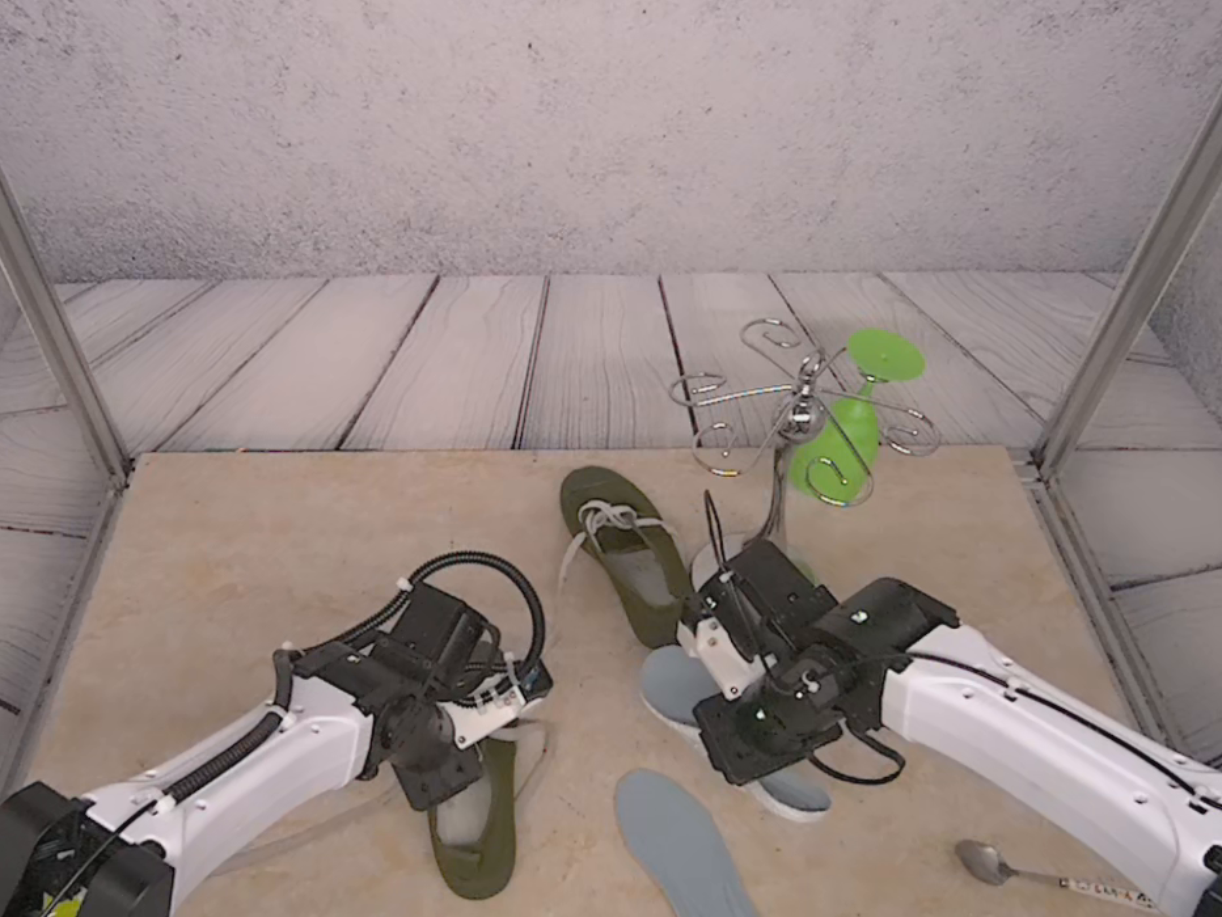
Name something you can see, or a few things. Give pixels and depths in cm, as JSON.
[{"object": "chrome metal stand", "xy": [787, 397], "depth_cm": 88.2}]
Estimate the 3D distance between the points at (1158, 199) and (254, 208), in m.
0.922
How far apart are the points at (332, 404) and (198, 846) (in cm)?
79.0
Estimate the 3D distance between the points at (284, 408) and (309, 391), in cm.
4.5
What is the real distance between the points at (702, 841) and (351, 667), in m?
0.440
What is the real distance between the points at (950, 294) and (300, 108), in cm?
72.1
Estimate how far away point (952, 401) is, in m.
1.222
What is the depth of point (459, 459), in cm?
124.8
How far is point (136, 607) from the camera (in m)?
1.105
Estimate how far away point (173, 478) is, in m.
1.235
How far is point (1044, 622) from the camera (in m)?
1.078
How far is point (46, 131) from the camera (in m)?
0.953
